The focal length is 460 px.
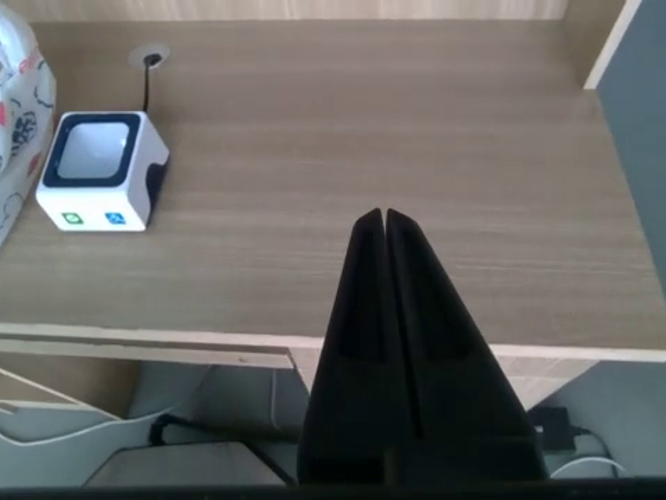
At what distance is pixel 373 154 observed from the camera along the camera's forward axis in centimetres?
50.8

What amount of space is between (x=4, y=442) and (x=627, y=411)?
4.660 ft

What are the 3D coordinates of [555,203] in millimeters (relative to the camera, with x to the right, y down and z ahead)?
(233, -49, 466)

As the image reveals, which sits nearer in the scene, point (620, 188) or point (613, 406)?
point (620, 188)

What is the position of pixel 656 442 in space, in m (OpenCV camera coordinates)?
(0.724, 0.430, 0.988)

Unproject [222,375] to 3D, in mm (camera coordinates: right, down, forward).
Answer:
(-263, 301, 1095)

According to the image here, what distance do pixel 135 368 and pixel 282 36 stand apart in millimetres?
863

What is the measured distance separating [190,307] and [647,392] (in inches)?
43.30

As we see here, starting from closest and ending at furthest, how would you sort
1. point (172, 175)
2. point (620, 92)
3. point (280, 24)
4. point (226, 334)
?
1. point (226, 334)
2. point (172, 175)
3. point (280, 24)
4. point (620, 92)

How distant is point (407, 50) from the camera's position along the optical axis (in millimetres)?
602

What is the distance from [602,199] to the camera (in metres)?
0.469

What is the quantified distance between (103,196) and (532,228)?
419 millimetres

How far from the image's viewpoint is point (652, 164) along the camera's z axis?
1.363 meters

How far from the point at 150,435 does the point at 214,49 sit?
32.54 inches

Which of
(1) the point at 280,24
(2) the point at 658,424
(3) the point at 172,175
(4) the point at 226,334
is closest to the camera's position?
(4) the point at 226,334

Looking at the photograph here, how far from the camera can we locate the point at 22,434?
3.421 ft

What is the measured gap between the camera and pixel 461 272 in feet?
1.409

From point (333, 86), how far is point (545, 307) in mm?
360

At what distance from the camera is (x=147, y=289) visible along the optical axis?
432mm

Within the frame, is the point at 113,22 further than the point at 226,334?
Yes

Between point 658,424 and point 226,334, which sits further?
point 658,424

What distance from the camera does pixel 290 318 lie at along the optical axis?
41.2cm

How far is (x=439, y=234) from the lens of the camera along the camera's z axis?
1.477ft
